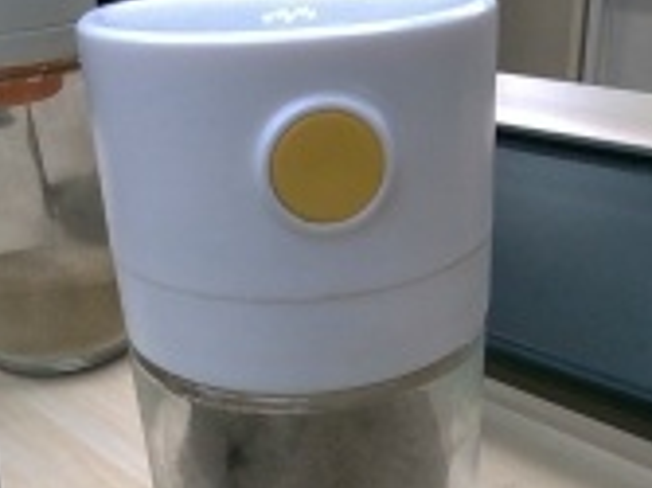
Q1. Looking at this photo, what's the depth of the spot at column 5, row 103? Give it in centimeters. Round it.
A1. Looks like 26 cm.

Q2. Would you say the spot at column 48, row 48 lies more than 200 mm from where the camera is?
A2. yes

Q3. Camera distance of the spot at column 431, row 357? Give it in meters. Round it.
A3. It's 0.13 m away.

